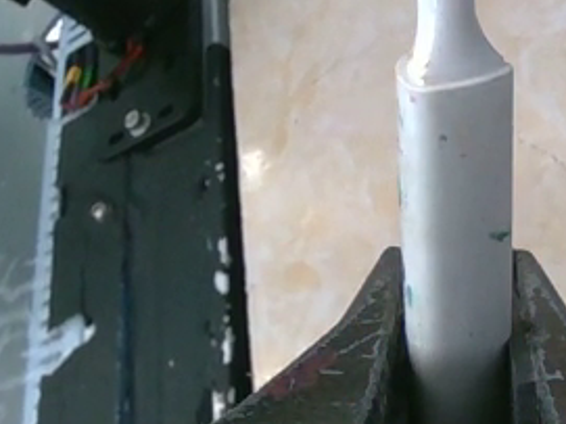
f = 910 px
Pixel [533, 414] lies at roughly 8 cm from the camera.
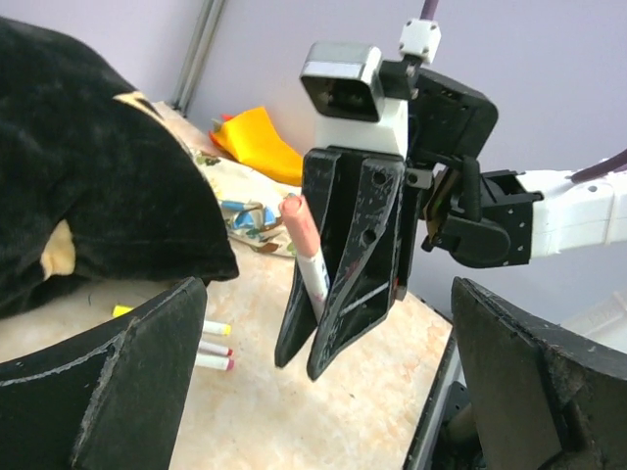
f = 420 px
Pixel [344, 138] lies at roughly 26 cm from the camera.
